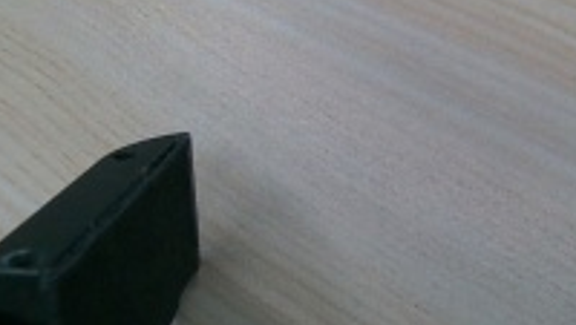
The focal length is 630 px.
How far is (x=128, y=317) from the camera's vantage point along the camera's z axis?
0.073m

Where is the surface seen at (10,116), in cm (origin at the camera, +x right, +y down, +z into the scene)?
(-5.0, -0.9, 12.4)

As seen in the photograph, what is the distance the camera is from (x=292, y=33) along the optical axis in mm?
124

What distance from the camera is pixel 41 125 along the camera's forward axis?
122 millimetres

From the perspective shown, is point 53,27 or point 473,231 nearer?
point 473,231

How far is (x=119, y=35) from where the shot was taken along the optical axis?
0.129m

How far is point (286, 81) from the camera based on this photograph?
0.119 meters

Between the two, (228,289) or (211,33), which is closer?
(228,289)

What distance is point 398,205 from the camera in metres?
0.106

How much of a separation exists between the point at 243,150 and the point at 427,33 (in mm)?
42

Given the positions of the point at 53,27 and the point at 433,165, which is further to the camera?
the point at 53,27

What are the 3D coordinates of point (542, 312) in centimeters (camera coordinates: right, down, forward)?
(4.0, 2.4, 9.5)

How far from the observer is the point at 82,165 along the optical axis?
0.384ft

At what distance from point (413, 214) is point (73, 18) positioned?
7.9 cm

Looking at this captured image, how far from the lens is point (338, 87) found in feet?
0.385

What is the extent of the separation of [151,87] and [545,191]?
75mm

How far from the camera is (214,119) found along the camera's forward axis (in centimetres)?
11.8

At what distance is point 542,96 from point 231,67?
59 mm

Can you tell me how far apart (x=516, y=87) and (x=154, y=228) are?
0.071 metres

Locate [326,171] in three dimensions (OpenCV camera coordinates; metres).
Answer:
(0.007, 0.001, 0.111)

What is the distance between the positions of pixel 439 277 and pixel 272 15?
61 millimetres
